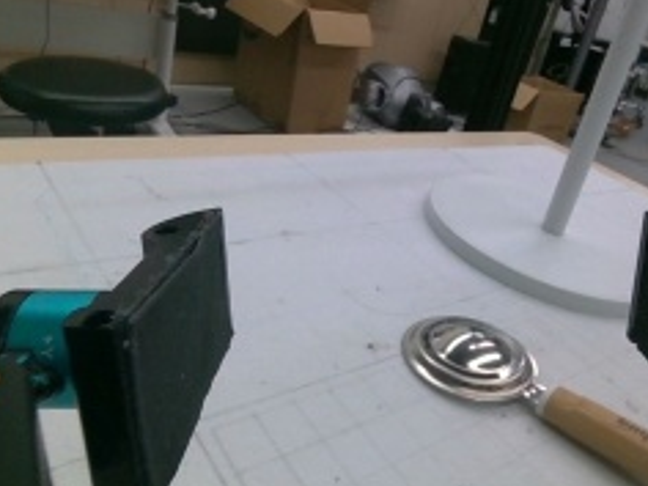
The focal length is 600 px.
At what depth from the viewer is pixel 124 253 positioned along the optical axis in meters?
0.346

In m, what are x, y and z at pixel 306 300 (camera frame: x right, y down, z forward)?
(-0.009, 0.032, 0.341)

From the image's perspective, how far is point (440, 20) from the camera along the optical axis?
3.183 meters

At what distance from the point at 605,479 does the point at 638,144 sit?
12.215 feet

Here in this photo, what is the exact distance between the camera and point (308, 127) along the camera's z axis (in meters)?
2.425

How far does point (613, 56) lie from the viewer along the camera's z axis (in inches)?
15.97

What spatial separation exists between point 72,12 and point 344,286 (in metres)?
1.802

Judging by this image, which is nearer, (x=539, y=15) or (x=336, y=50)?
(x=539, y=15)

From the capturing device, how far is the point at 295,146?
1.826 feet

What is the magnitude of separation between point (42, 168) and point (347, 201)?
0.712ft

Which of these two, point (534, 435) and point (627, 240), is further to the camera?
point (627, 240)

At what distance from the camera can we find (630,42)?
1.300 feet

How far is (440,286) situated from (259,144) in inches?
9.42

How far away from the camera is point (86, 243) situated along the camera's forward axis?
348mm

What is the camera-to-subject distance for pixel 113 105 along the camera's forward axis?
3.850 ft

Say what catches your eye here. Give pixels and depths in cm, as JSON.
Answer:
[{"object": "spoon", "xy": [561, 407], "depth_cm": 27.8}]

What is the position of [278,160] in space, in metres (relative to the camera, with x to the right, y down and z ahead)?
(-0.038, -0.072, 0.516)
